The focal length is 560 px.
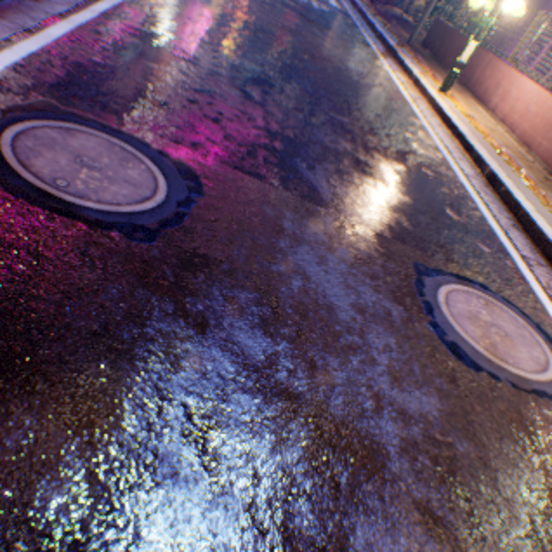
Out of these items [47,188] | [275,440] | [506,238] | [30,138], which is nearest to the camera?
[275,440]

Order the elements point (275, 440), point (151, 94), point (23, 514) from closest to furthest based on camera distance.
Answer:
point (23, 514), point (275, 440), point (151, 94)

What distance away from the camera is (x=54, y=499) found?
1782mm

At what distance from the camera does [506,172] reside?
846cm

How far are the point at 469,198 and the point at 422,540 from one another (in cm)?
557

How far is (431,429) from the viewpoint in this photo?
9.79ft

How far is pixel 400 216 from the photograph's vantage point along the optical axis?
215 inches

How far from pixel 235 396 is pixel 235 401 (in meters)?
0.03

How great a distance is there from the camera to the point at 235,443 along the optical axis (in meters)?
2.30

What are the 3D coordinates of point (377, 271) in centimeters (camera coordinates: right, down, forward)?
(77, -3, 423)

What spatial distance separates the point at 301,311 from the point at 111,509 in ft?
5.69

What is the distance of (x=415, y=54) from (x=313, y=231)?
47.7 feet

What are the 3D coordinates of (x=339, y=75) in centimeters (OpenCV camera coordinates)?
(111, -353, 988)

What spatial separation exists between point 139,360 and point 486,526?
5.83 feet

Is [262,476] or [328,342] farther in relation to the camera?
[328,342]

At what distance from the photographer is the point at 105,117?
423 cm

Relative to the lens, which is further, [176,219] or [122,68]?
[122,68]

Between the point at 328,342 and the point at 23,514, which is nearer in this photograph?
the point at 23,514

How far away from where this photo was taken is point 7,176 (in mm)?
3069

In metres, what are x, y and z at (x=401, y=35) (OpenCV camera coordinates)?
(4.49, -8.58, 20.12)

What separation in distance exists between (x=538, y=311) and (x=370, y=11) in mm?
20920

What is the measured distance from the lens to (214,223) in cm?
370

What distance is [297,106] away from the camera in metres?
6.98
